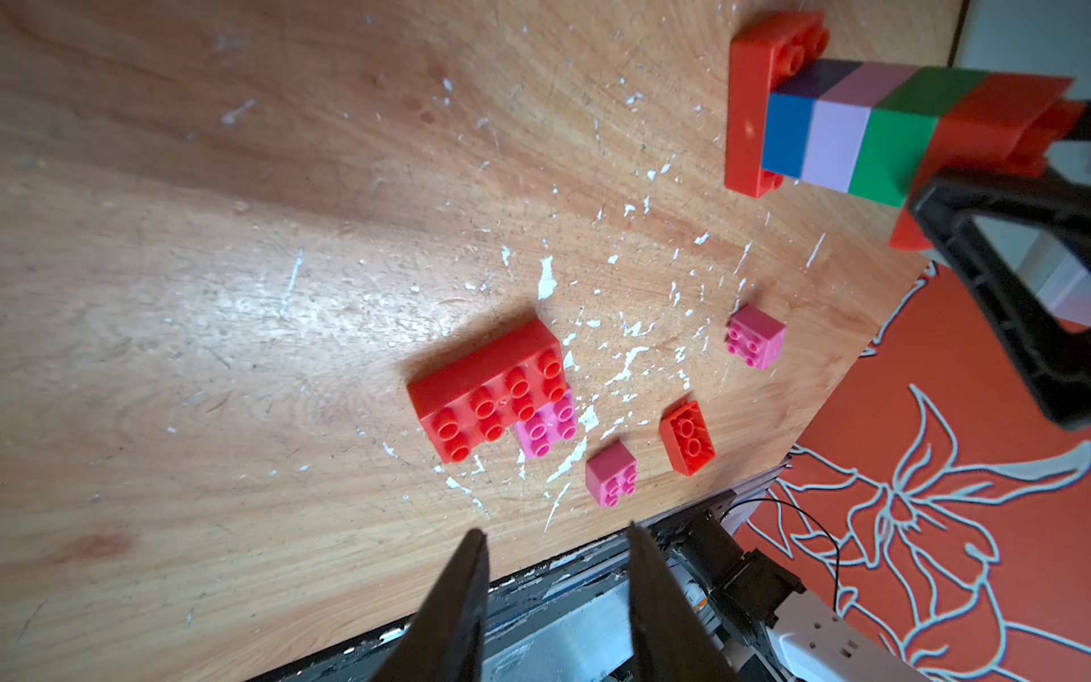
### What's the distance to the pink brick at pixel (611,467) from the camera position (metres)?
Around 0.265 m

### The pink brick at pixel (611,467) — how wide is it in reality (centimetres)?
Around 3.8 cm

